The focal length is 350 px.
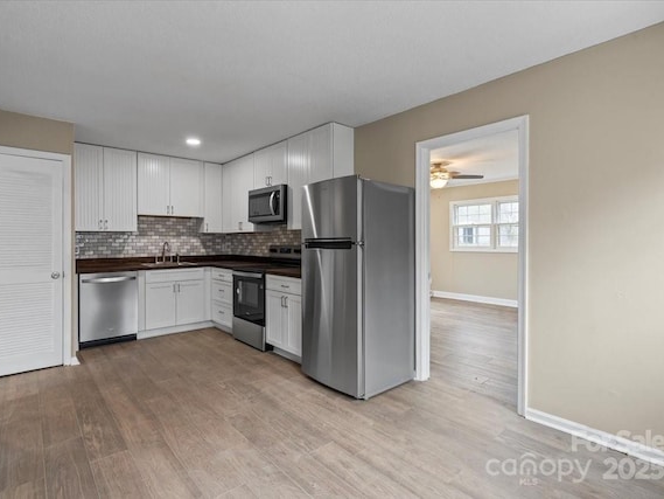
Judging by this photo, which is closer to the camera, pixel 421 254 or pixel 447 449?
pixel 447 449

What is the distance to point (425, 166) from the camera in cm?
320

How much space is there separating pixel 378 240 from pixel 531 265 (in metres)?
1.10

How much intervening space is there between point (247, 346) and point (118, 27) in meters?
3.27

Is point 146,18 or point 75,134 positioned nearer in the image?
point 146,18

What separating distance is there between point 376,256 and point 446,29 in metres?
1.58

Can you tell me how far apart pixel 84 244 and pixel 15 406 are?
2479mm

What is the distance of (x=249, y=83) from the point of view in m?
2.70

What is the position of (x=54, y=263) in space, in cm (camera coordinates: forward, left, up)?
(336, 273, -14)

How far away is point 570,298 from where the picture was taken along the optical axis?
237 cm

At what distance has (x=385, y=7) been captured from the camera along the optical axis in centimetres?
186

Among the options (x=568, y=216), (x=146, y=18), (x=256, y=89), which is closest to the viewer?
(x=146, y=18)

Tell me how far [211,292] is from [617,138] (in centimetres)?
455

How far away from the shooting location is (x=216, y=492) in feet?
5.68

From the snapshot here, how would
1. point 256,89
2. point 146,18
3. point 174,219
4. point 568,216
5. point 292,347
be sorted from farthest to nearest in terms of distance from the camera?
point 174,219 > point 292,347 > point 256,89 > point 568,216 > point 146,18

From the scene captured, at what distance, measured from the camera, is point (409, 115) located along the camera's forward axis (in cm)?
329

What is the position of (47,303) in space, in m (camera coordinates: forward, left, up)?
(3.34, 2.79, -0.52)

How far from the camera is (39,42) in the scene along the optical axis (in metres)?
2.08

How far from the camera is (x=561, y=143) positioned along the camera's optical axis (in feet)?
7.85

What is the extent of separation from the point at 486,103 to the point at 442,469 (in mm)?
2530

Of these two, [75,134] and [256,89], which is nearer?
[256,89]

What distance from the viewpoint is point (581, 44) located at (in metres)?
2.24

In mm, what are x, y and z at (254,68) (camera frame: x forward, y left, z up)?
(2459, 545, 1271)
